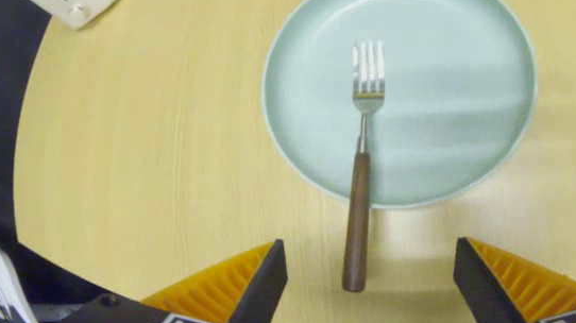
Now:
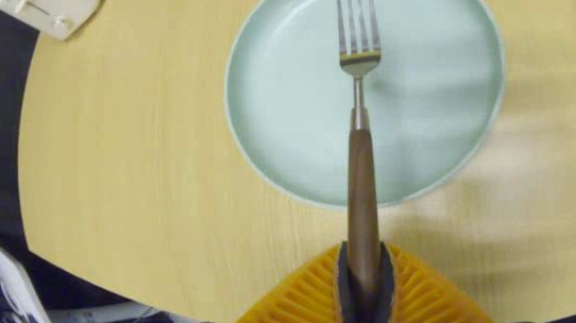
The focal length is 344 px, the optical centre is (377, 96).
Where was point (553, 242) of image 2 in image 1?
[569, 244]
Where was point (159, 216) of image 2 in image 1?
[174, 212]
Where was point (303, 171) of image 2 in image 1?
[336, 171]
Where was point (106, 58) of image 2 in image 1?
[125, 50]
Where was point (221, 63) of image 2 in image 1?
[252, 61]
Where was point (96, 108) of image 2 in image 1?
[110, 99]
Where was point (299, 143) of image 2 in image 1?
[333, 144]
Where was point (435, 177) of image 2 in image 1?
[467, 180]
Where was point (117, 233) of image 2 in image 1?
[124, 227]
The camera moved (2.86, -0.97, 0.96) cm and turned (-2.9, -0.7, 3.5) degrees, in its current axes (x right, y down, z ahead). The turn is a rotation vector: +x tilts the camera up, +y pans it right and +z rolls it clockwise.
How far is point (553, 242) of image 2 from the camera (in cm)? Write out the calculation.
Same point in image 1: (569, 244)
Lens distortion: too large to triangulate
Depth by eye ≈ 18.8 cm
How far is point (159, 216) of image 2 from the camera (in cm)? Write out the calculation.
Same point in image 1: (174, 212)
Lens distortion: too large to triangulate
Depth by eye ≈ 24.8 cm
